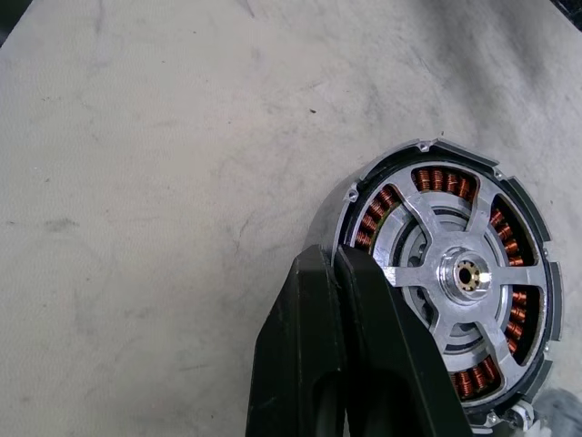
closer: the motor housing at <374, 221> or the surface at <450, 124> - the motor housing at <374, 221>
the surface at <122, 44> vs the surface at <316, 300> nearer - the surface at <316, 300>
camera-to-spoked rotor at <466, 273> distance - 109 mm
estimated depth of the surface at <119, 300> - 106 mm
camera distance the surface at <218, 157> minus the surface at <21, 189> - 23 mm
